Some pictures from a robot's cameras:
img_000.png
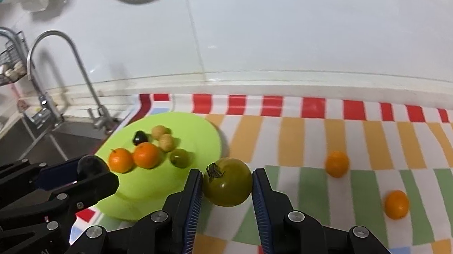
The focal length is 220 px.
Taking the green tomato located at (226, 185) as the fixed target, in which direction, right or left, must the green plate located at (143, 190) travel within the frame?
Right.
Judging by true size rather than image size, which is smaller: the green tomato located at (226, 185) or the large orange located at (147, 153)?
The green tomato.
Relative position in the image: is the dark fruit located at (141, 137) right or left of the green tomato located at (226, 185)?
Left.
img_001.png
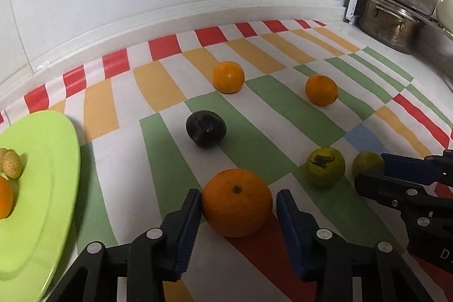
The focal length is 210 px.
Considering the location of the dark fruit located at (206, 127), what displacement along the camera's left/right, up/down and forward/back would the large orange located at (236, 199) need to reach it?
Left 2.2 cm, up 3.9 cm, forward 4.8 cm.
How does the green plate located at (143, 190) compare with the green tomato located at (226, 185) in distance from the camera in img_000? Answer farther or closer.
Farther.
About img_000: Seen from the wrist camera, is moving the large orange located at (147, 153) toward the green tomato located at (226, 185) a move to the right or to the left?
Right.
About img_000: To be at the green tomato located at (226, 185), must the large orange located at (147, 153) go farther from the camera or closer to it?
Closer.
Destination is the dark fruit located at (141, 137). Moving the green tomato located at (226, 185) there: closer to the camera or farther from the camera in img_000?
Farther.
